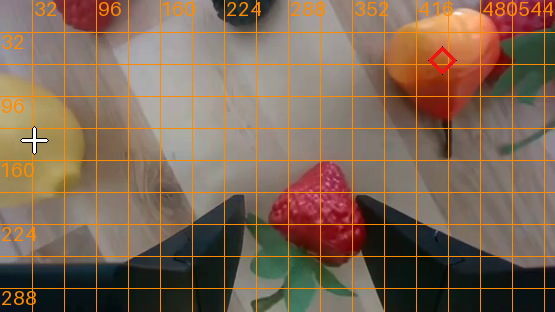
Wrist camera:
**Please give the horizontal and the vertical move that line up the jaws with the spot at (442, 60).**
Translate 38 mm right and 54 mm up.

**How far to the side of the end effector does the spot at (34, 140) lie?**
Something like 87 mm left.

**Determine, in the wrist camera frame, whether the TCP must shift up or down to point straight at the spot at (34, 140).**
Nudge it up.

